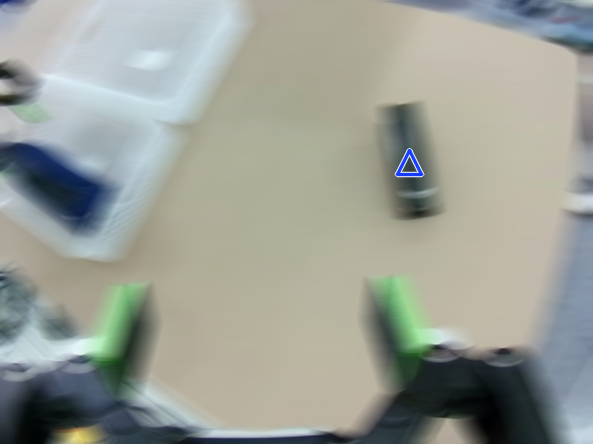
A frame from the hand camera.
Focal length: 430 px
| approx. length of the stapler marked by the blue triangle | 0.12 m |
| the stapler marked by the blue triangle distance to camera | 0.42 m |
